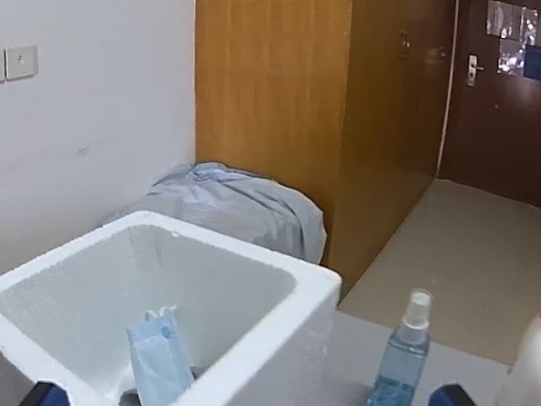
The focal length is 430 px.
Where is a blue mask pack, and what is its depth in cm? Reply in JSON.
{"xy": [159, 363], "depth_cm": 29.7}
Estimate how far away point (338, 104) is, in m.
1.258
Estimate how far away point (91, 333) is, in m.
0.315
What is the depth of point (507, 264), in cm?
217.9
